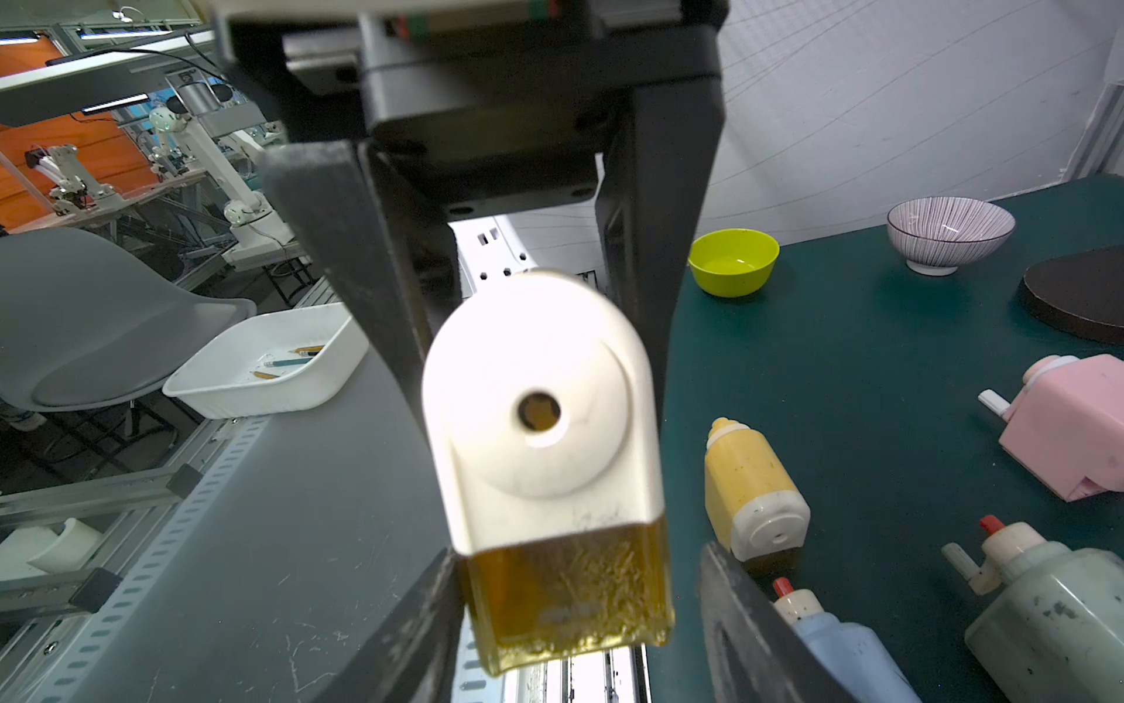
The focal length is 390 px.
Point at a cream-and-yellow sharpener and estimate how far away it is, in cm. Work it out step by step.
Position in the image: (536, 382)
Edges: (515, 276), (584, 652)
Size in pixels = √((584 - 515)² + (652 - 276)²) = 382 px
Physical size ≈ 7.6 cm
Distance from the camera = focal length · physical size / size in pixels = 390 · 7.6 / 382 = 7.8 cm
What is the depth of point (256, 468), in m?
0.470
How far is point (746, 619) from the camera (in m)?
0.070
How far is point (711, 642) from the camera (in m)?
0.087
